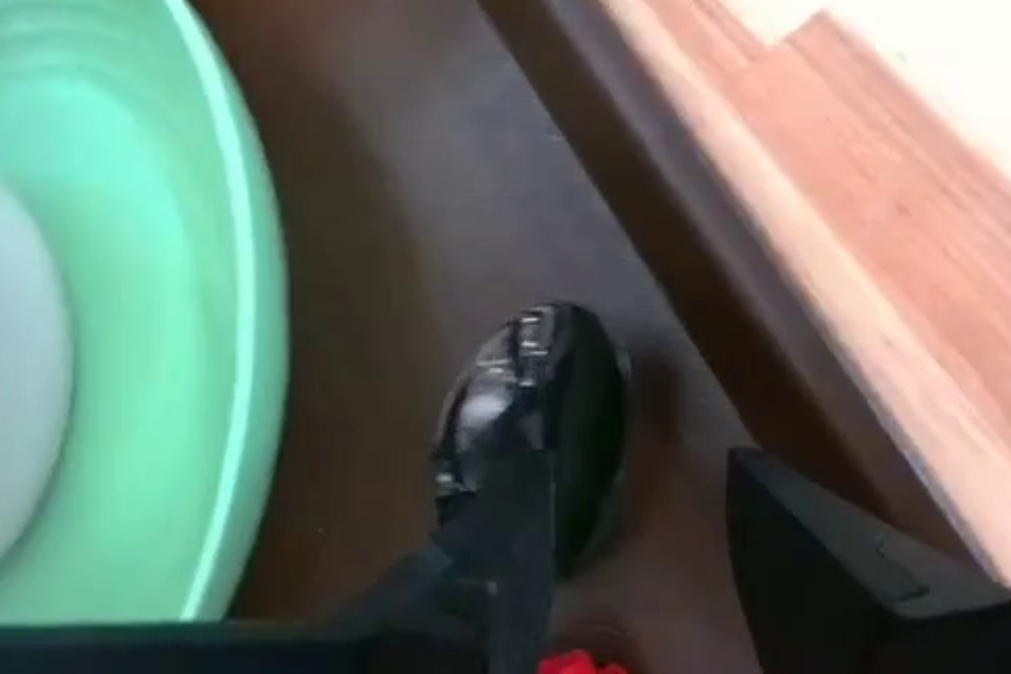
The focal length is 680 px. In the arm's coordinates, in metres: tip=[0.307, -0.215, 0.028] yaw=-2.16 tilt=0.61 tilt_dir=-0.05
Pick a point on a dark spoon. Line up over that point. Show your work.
Dark spoon: at (541, 400)
Where the gripper would land: (676, 472)
Gap right in the picture ~ -0.019 m
Gap up in the picture ~ 0.014 m
Picture right, in the arm's axes = (cos(yaw), sin(yaw)) = (cos(-2.16), sin(-2.16)) = (-0.556, -0.831)
Picture up, in the arm's axes = (-sin(yaw), cos(yaw)) = (0.831, -0.556)
Move = gap right * picture right + gap up * picture up = -0.019 * (-0.556, -0.831) + 0.014 * (0.831, -0.556) = (0.022, 0.008) m
New position = tip + move = (0.307, -0.215) + (0.022, 0.008) = (0.329, -0.207) m
Length of the move = sqrt(0.022**2 + 0.008**2) = 0.023 m
Lined up already (within 0.02 m)? 0.023 >= 0.02, so no
